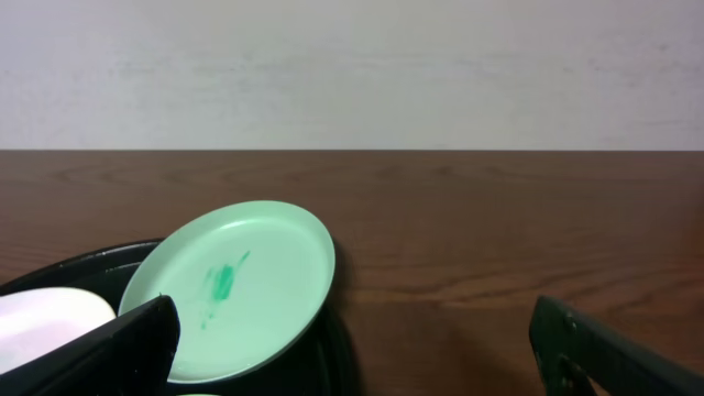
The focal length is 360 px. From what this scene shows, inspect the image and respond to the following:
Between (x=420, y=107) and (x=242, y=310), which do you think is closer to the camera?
(x=242, y=310)

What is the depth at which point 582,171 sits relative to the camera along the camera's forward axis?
0.512 meters

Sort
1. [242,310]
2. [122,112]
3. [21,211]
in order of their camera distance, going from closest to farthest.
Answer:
1. [242,310]
2. [21,211]
3. [122,112]

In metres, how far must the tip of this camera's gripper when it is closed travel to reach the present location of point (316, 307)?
0.186

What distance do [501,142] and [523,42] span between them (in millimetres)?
150

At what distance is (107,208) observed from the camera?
1.588 feet

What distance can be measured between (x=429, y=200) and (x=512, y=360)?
0.230 metres

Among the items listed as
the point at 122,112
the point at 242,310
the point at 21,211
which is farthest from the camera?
the point at 122,112

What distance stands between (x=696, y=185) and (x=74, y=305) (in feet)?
2.352

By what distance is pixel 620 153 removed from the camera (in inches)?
21.88

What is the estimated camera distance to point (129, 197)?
50.9cm

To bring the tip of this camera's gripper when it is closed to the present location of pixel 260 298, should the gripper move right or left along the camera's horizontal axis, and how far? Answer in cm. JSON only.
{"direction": "left", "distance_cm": 7.4}

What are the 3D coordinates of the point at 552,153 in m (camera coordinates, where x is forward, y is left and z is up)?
(0.562, -0.323, 0.068)

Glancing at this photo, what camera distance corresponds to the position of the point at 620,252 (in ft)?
1.177

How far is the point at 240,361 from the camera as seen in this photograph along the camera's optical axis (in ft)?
0.841

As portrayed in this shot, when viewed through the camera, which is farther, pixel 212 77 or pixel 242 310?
pixel 212 77

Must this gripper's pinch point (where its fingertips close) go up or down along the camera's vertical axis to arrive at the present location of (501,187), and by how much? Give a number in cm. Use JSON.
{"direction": "up", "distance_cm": 4.7}

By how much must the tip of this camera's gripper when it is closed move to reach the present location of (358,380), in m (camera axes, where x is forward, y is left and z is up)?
(0.162, -0.007, -0.098)

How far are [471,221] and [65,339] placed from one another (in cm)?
40.4

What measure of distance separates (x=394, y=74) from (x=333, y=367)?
42.2 cm

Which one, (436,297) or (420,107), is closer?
(436,297)

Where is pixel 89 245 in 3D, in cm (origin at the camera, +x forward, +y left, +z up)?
(41.3, 30.3, -5.8)

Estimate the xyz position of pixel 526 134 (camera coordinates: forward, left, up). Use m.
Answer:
(0.559, -0.279, 0.097)

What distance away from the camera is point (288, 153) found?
2.005 feet

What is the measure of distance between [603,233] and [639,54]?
11.05 inches

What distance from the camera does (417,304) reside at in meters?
0.315

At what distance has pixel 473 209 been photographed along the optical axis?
438 mm
